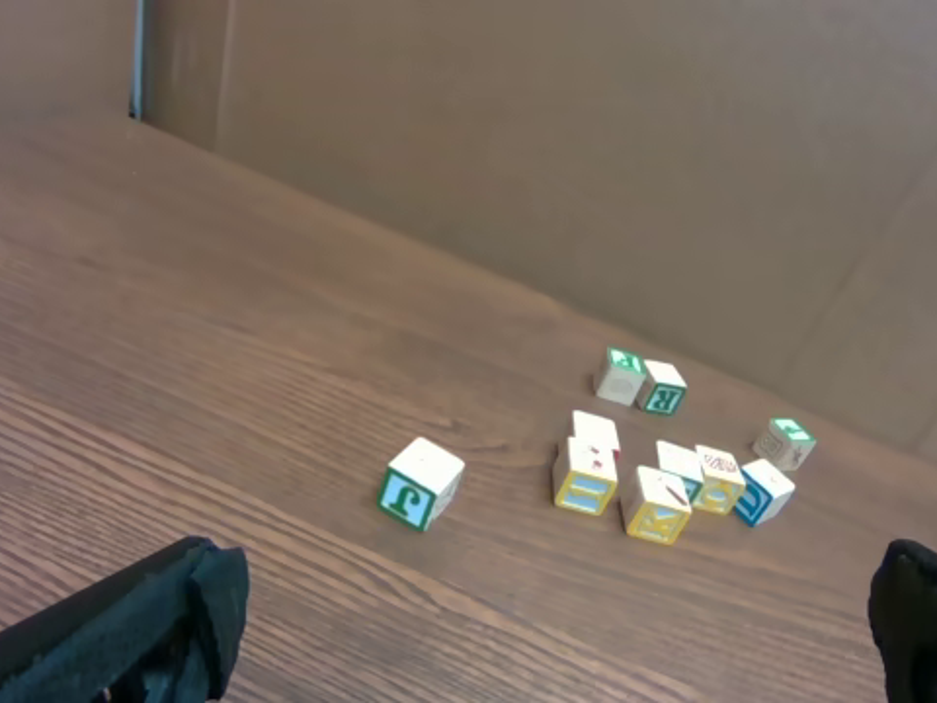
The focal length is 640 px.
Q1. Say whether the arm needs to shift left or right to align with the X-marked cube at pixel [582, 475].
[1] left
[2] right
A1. 2

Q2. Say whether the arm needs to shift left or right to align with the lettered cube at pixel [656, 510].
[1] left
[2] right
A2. 2

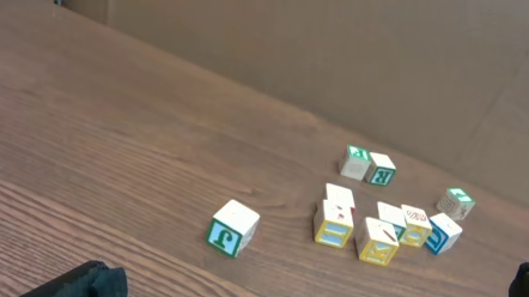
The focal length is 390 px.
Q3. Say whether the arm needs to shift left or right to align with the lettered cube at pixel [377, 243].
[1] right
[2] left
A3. 1

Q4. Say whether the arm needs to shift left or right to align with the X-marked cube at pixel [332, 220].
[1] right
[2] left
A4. 1

